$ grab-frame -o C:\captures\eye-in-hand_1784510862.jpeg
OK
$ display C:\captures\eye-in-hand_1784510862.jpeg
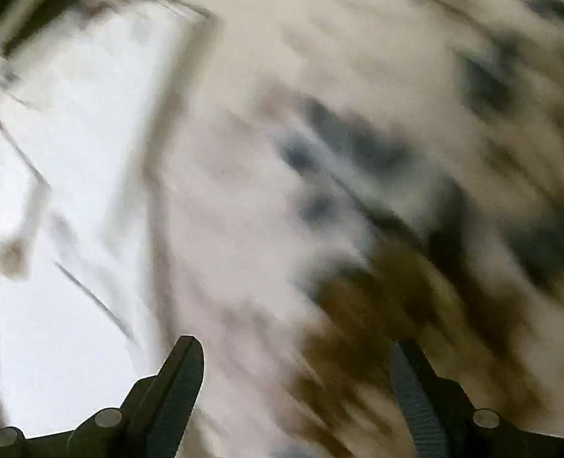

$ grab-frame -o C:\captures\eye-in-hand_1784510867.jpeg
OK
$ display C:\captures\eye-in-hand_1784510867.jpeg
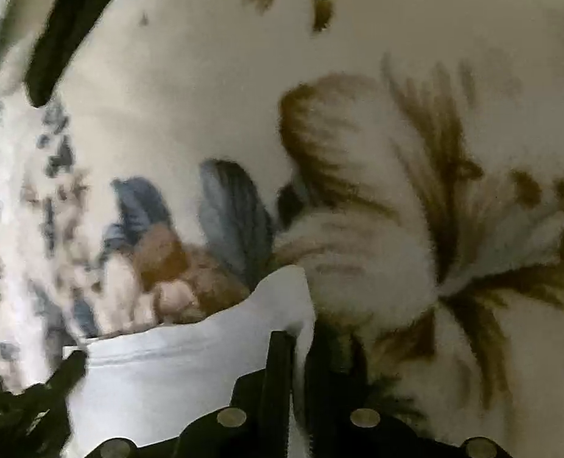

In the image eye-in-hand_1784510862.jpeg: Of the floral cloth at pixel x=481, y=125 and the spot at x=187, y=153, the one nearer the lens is the floral cloth at pixel x=481, y=125.
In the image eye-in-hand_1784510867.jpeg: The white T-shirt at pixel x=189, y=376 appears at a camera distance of 16.6 cm.
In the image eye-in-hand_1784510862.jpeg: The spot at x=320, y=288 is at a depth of 20.9 cm.
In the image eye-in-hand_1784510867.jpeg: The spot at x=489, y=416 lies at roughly 8.8 cm from the camera.
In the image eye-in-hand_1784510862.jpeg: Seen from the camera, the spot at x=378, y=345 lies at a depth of 19.5 cm.
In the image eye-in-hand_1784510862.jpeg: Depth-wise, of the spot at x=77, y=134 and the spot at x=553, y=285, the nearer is the spot at x=553, y=285.
